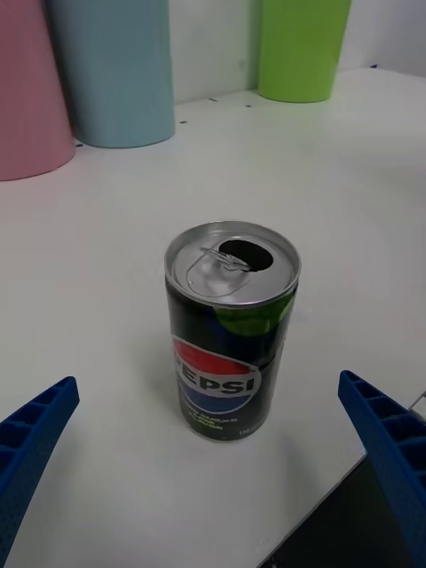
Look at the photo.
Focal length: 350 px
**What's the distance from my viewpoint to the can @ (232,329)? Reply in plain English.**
0.123 m from the camera.

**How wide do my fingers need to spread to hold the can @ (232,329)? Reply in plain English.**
0.048 m wide.

